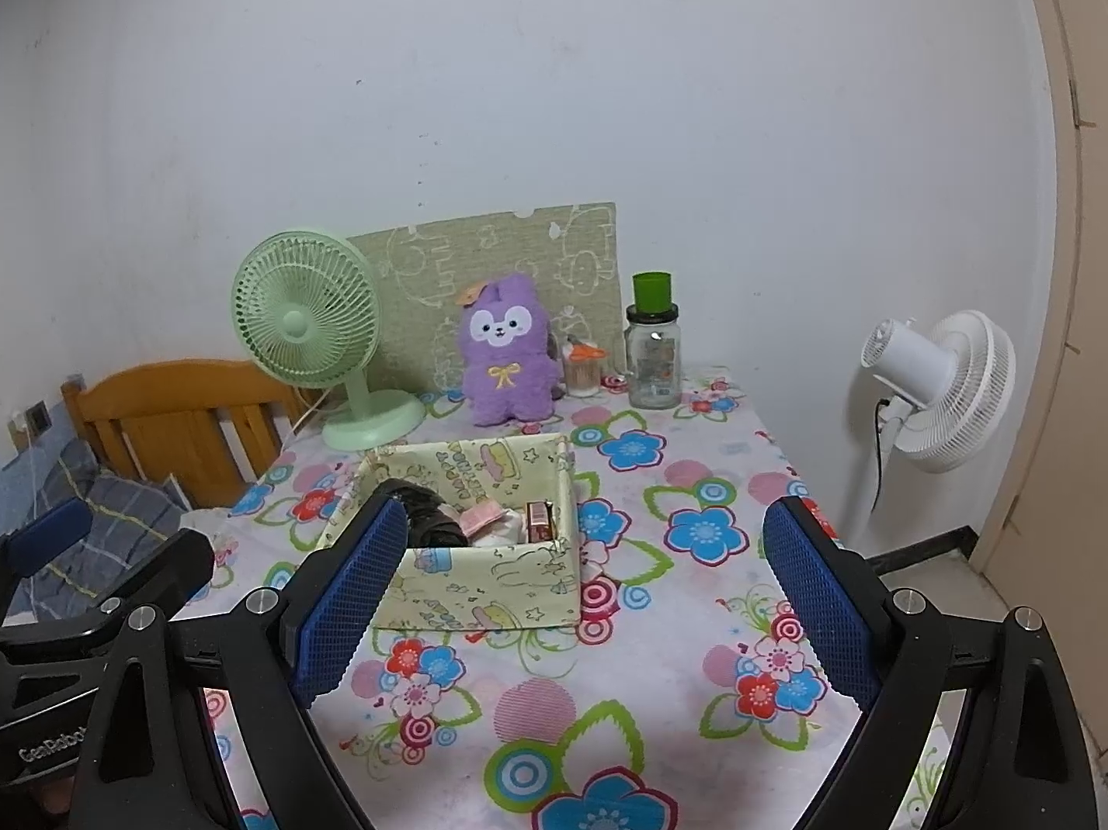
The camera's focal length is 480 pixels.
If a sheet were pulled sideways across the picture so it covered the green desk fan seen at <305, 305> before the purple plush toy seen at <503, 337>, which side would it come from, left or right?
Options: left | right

left

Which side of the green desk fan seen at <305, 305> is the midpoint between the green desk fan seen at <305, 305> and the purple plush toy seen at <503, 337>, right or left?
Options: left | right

right

